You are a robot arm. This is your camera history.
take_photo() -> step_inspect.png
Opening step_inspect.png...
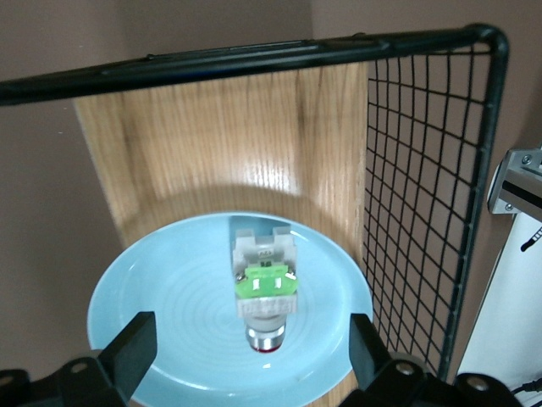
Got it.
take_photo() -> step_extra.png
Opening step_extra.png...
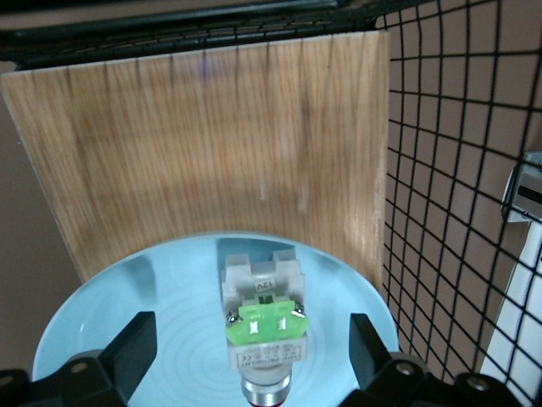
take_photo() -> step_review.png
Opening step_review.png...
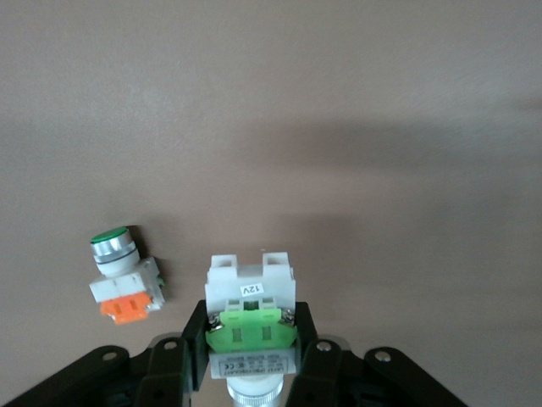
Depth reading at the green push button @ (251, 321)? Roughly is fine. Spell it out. thirteen centimetres
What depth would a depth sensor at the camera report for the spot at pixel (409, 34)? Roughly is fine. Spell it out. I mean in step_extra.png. twenty-eight centimetres
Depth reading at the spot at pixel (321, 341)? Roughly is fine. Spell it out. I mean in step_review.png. twelve centimetres
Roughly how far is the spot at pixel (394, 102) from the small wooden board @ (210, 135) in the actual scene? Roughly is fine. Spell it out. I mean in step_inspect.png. twenty-four centimetres
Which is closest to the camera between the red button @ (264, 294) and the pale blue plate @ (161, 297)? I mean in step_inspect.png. the red button
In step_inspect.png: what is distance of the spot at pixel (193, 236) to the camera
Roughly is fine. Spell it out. twenty centimetres
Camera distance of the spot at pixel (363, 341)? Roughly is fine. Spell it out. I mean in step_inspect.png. thirteen centimetres
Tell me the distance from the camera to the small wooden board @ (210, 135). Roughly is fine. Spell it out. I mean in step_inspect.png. eighteen centimetres
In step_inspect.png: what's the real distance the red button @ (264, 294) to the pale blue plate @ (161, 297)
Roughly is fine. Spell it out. eight centimetres
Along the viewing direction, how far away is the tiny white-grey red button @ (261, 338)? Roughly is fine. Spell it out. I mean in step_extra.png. fifteen centimetres
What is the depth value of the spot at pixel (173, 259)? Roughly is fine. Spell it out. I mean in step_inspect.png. twenty-one centimetres
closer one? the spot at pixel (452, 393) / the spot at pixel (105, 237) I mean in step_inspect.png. the spot at pixel (452, 393)
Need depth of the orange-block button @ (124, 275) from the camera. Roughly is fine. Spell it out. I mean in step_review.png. twenty-two centimetres
